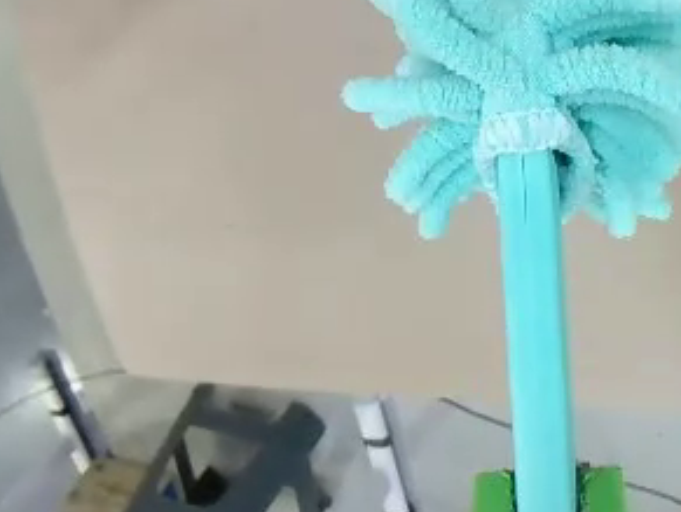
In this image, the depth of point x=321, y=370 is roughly 0.59 m.
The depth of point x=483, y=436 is 1.72 m.
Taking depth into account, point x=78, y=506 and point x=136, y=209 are 1.78 m apart.
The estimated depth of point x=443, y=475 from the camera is 1.81 m.
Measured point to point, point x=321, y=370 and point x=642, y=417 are 1.13 m apart.
